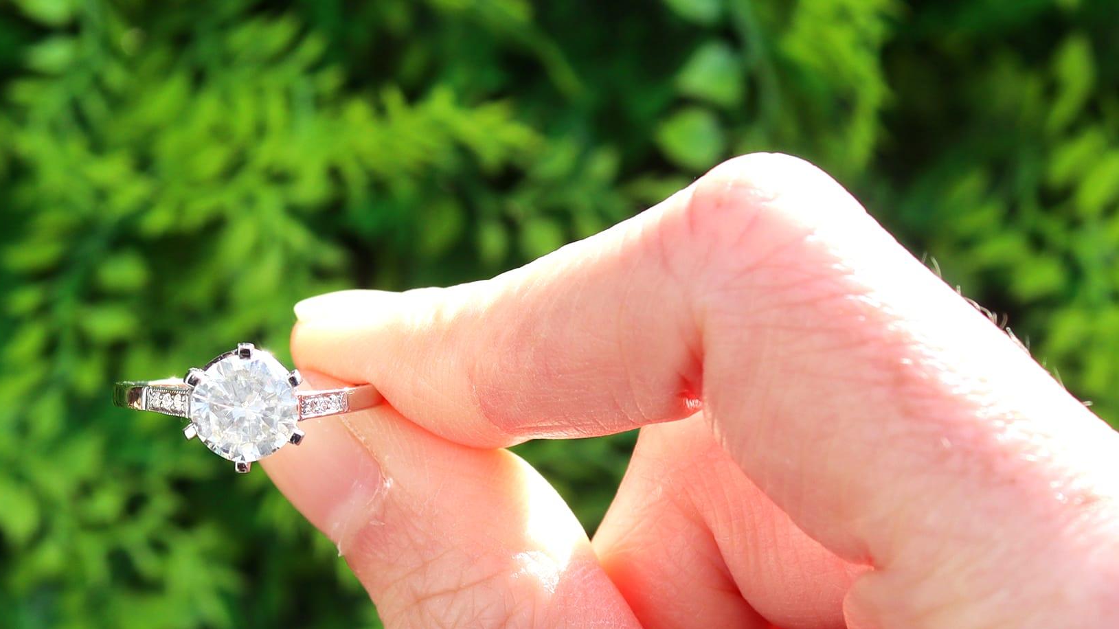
Tip to tip, the platinum ring band seen at (181, 397) measures about 0.020 meters.
The physical length of the ring seen at (242, 404) comes to roughly 0.020 meters.
